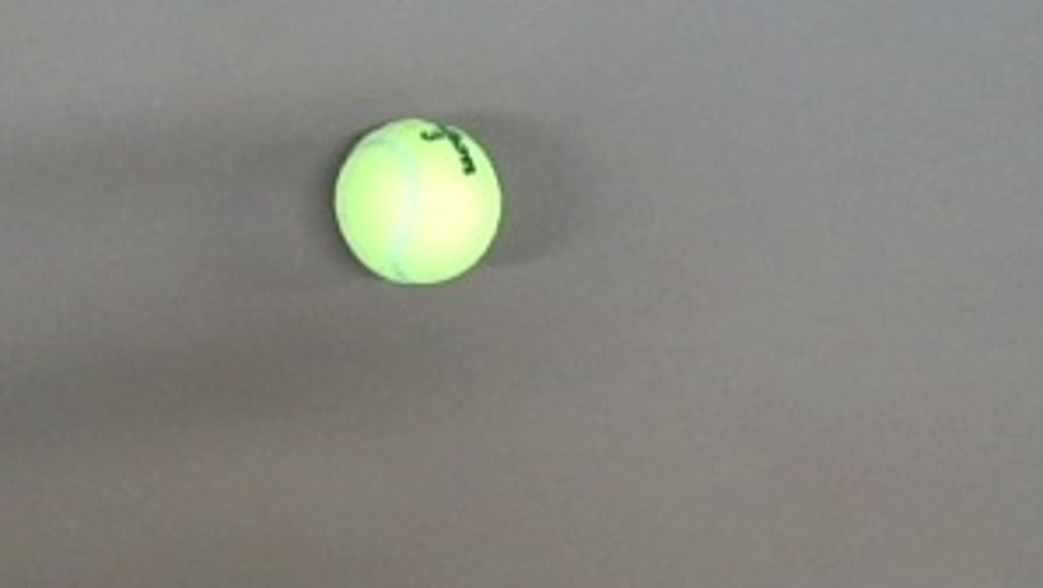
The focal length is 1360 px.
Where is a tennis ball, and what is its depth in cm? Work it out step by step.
Location: (418, 183)
Opposite edges: (337, 201), (498, 201)
Span in the image = 498 - 337 = 161 px
Physical span: about 6.4 cm
Depth = focal length * physical span / span in the image = 1360 * 6.4 / 161 = 54.1 cm
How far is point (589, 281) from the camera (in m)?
0.59
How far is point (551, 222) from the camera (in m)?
0.59
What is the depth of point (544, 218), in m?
0.59
